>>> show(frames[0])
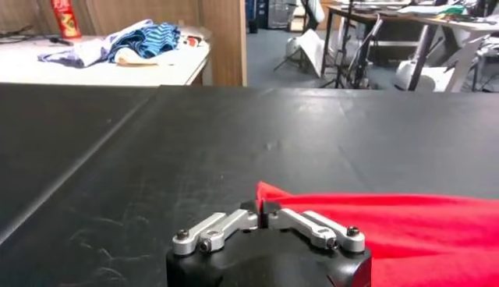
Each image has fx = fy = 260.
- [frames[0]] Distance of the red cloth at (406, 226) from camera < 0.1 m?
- No
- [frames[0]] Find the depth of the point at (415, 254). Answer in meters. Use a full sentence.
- The distance from the camera to the point at (415, 254) is 0.202 m.
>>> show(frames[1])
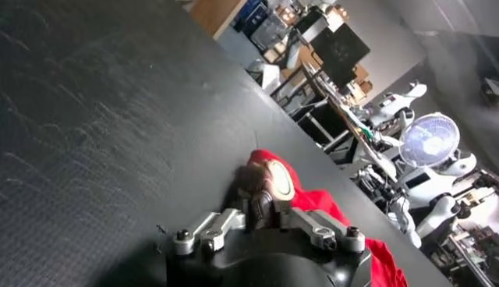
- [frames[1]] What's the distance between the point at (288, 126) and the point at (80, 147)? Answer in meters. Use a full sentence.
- Between the point at (288, 126) and the point at (80, 147), the distance is 0.428 m.
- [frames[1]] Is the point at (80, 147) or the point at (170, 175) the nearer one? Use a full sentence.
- Depth-wise, of the point at (80, 147) and the point at (170, 175), the nearer is the point at (80, 147).
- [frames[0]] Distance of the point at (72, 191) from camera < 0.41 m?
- Yes
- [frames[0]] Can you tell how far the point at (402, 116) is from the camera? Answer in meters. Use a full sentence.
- The distance between the camera and the point at (402, 116) comes out to 0.430 m.
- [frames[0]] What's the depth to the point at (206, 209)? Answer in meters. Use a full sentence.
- The distance between the lens and the point at (206, 209) is 0.255 m.
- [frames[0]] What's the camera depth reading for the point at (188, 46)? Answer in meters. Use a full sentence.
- The camera is separated from the point at (188, 46) by 0.809 m.
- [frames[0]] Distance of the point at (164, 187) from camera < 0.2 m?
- No
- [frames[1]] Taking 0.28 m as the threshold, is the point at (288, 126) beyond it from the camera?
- Yes
